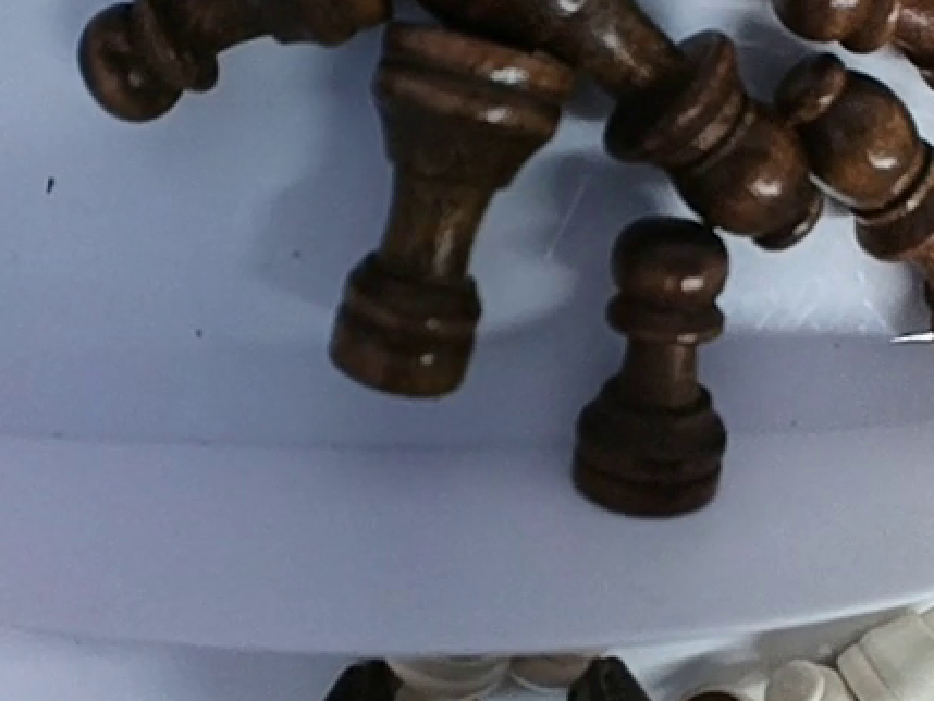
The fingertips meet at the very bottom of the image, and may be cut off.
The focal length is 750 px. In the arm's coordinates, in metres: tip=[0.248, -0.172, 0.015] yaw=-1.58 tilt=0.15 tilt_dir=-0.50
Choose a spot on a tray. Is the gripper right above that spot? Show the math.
Tray: pixel (118, 512)
Going straight down, the gripper lands at: (485, 693)
Error right in the picture ≈ -0.037 m
Error up in the picture ≈ 0.039 m
Picture right, in the arm's axes = (cos(yaw), sin(yaw)) = (cos(-1.58), sin(-1.58)) = (-0.009, -1.000)
Picture up, in the arm's axes = (-sin(yaw), cos(yaw)) = (1.000, -0.009)
Move = error right * picture right + error up * picture up = -0.037 * (-0.009, -1.000) + 0.039 * (1.000, -0.009) = (0.039, 0.037) m
Goal = tip + move = (0.248, -0.172) + (0.039, 0.037) = (0.287, -0.135) m
Distance to move = sqrt(0.039^2 + 0.037^2) = 0.054 m
Lined up (within 0.02 m)? 0.054 >= 0.02, so no
